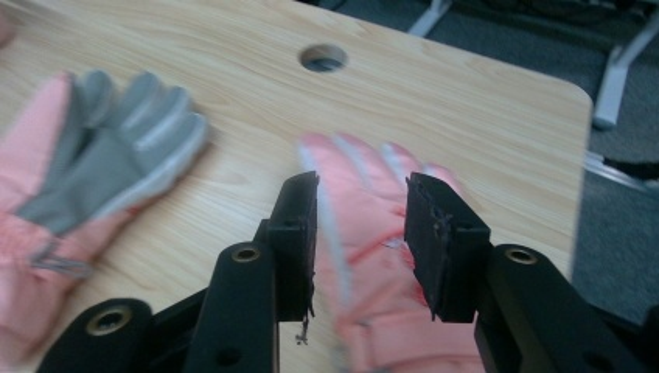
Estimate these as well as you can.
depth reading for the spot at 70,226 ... 7.6 inches
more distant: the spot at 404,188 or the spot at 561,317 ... The spot at 404,188
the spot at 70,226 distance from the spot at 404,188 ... 7.7 inches
